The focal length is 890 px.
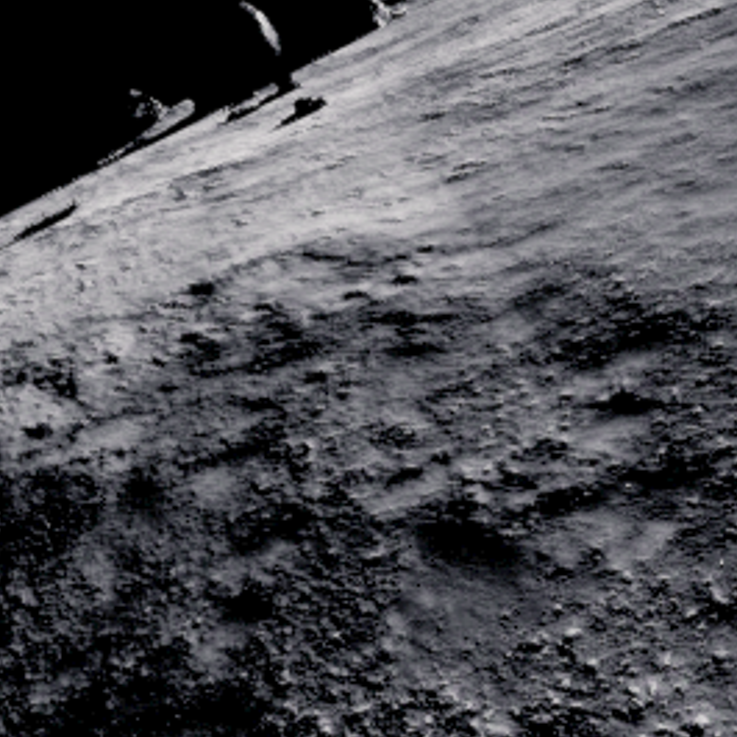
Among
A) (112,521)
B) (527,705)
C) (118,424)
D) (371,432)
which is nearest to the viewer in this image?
(527,705)

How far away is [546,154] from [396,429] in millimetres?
7520

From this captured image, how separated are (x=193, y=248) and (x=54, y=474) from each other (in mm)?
8661

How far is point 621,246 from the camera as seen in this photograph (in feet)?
35.4

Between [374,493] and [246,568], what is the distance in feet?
5.07

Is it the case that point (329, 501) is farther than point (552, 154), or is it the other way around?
point (552, 154)

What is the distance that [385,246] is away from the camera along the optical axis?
15478 millimetres

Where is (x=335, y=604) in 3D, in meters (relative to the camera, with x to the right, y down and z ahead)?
(-0.28, 2.10, 8.10)

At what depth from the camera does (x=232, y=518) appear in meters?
10.3

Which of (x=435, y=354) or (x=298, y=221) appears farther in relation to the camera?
(x=298, y=221)

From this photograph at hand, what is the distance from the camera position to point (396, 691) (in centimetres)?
691

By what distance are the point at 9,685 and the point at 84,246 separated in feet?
64.0

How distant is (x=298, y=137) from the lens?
3115 cm

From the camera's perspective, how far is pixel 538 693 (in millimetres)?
6119

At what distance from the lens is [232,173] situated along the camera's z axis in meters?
29.7

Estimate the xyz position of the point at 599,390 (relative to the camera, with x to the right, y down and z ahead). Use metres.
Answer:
(2.25, 0.20, 8.57)

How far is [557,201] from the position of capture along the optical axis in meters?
13.1

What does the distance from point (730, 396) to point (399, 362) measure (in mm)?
4805

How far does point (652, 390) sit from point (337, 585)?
3.39 m

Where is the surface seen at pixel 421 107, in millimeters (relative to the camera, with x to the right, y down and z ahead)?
(1560, -7580, 25300)

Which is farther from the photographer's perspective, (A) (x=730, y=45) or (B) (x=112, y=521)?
(A) (x=730, y=45)

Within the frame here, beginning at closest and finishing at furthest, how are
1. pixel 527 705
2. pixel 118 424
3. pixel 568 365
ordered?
pixel 527 705, pixel 568 365, pixel 118 424

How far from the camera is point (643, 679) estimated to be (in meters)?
5.72
